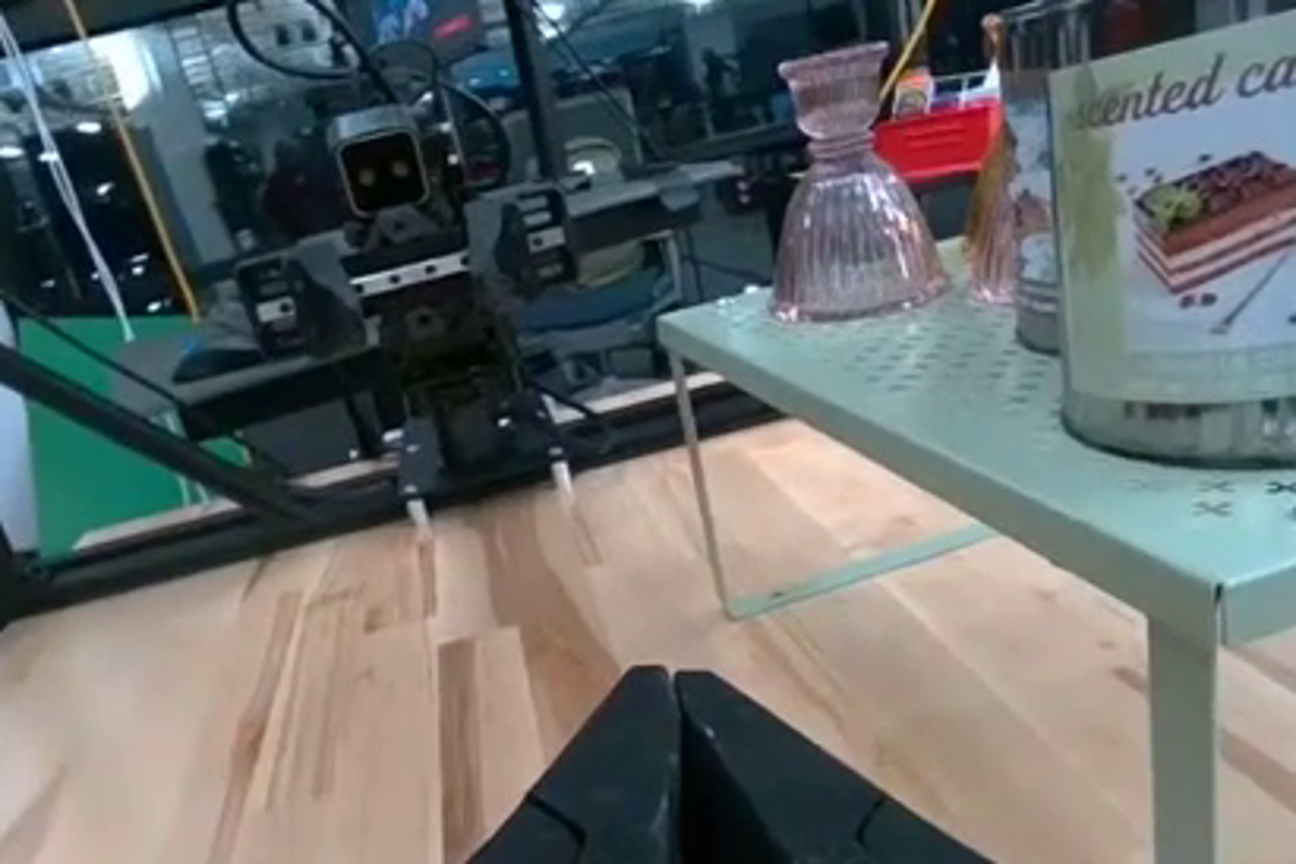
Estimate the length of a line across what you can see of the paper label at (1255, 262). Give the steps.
Actual span ≈ 6.4 cm
Endpoints: (1199, 36), (1288, 394)
Span in the image = sqrt((1288 - 1199)^2 + (394 - 36)^2) = 369 px
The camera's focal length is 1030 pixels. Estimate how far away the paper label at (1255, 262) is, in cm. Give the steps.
Depth = focal length * actual span / span in the image = 1030 * 6.4 / 369 = 17.9 cm
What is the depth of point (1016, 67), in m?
0.27
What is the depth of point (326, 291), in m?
0.53
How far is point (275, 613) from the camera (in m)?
0.64
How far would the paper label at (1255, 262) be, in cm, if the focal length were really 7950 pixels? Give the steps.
Depth = focal length * actual span / span in the image = 7950 * 6.4 / 369 = 137.9 cm
